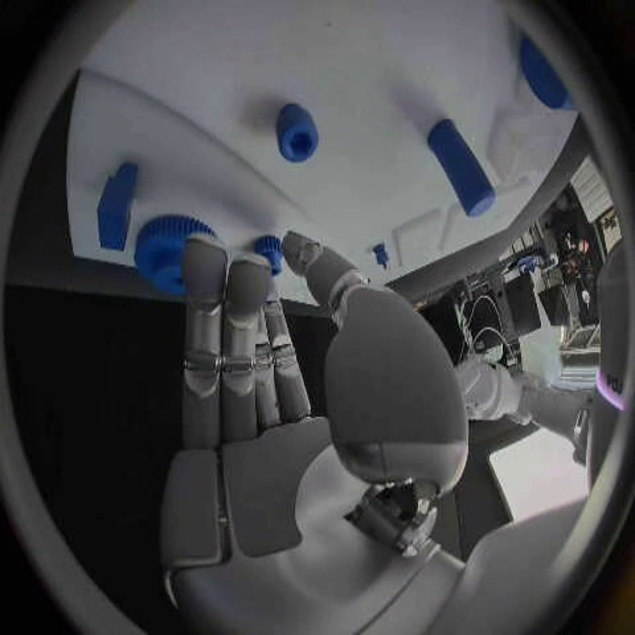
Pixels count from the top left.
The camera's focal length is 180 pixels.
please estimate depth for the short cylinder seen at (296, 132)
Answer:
4.5 centimeters
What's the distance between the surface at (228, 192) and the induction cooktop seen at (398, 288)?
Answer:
not in this picture
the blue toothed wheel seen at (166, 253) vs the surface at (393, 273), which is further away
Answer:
the surface at (393, 273)
